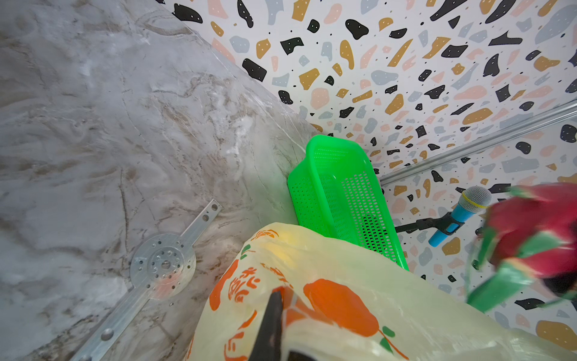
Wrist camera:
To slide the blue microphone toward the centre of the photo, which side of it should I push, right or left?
right
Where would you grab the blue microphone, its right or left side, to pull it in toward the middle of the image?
left
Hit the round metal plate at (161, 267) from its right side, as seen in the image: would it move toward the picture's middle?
no
